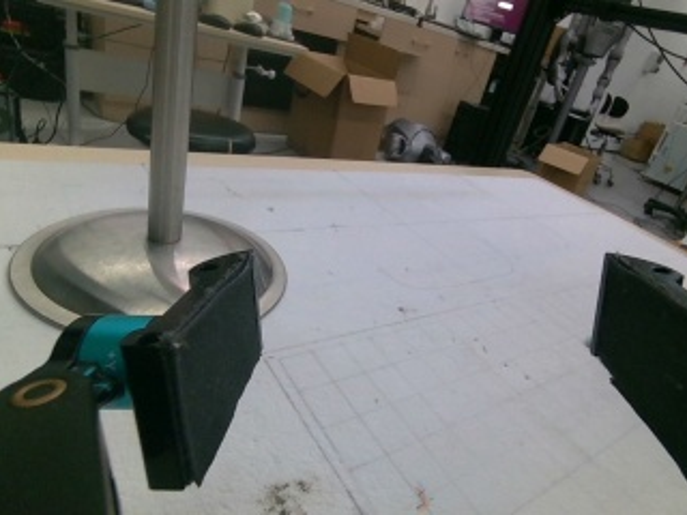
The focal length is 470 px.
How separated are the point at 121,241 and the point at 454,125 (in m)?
3.243

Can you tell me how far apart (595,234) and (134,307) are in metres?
0.527

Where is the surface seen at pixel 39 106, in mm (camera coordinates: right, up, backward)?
(-1334, 669, -2160)

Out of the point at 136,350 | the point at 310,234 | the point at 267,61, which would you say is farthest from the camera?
the point at 267,61

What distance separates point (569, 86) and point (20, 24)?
10.542 ft

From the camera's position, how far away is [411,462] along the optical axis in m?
0.205

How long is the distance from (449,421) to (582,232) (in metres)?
0.416

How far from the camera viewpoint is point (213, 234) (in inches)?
12.85

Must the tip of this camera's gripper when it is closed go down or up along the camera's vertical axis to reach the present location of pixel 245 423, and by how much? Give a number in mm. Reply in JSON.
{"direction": "down", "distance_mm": 65}

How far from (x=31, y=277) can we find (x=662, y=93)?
17.947 ft

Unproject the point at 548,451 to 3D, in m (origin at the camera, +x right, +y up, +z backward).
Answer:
(0.104, -0.098, -0.226)

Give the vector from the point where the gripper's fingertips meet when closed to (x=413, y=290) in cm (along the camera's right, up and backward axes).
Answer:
(3.2, -1.7, -22.5)

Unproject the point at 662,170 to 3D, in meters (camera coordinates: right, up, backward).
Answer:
(2.606, 0.712, -3.581)

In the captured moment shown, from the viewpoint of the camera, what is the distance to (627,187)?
368.0 centimetres

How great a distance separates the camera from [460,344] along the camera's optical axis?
11.48 inches

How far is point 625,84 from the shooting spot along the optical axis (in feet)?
14.603

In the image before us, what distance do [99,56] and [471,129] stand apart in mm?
2220

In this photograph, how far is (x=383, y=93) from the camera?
2.226 meters

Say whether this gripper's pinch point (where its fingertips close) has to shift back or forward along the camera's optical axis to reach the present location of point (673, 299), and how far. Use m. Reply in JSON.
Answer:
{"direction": "back", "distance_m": 0.040}

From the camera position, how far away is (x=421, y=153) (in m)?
2.585

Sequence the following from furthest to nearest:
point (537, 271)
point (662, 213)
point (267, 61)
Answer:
point (662, 213), point (267, 61), point (537, 271)

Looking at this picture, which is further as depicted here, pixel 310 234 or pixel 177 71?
pixel 310 234

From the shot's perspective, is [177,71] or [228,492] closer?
[228,492]

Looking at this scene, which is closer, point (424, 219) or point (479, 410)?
point (479, 410)

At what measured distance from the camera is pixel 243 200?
40.8 centimetres

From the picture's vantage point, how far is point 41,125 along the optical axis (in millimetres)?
1967

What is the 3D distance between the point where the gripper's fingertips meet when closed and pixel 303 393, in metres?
0.136
